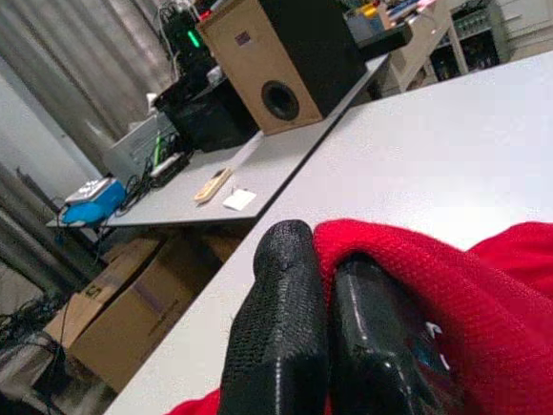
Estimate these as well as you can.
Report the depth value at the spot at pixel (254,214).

74.7cm.

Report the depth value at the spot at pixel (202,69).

120.8cm.

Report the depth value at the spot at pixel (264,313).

6.3cm.

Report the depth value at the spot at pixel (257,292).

6.9cm.

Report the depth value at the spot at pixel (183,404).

40.8cm.

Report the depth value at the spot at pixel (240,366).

5.9cm.

